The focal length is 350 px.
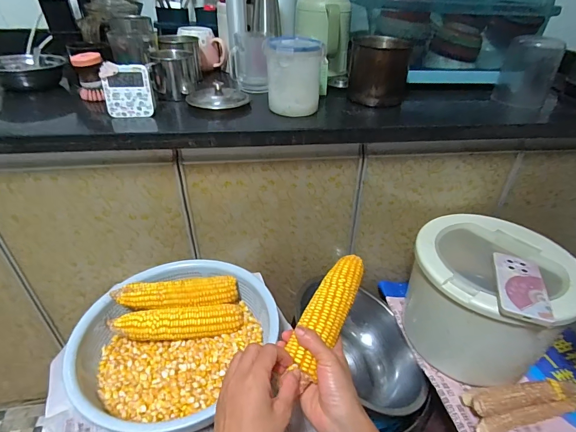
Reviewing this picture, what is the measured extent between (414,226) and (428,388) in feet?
1.093

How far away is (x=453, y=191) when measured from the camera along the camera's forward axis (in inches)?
29.04

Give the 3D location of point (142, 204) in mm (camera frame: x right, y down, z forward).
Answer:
(-268, -22, 667)

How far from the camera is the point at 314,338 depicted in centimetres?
41.2

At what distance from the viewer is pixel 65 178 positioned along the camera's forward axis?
24.62 inches

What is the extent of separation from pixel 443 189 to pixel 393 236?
0.151 m

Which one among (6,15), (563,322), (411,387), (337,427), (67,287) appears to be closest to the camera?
(337,427)

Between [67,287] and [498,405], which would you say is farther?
[67,287]

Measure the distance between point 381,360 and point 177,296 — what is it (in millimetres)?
468

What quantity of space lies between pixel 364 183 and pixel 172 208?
1.236ft

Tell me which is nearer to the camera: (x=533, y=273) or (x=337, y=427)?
(x=337, y=427)

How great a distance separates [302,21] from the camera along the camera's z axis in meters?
0.791

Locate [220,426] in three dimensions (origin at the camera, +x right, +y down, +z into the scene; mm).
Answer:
(-65, 206, 348)

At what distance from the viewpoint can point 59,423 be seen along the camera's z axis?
19.91 inches

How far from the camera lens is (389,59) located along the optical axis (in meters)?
0.640

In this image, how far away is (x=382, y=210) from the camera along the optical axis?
74.9cm

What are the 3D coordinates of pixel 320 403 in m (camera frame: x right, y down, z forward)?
(0.037, 0.210, 0.394)

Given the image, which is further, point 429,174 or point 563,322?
point 429,174

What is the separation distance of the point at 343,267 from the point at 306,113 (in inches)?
12.20

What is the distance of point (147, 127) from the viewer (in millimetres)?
627

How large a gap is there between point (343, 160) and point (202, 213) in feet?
0.962

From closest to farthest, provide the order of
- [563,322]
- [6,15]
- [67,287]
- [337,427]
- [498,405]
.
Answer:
[337,427], [563,322], [498,405], [67,287], [6,15]

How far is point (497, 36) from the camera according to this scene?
76.0 centimetres
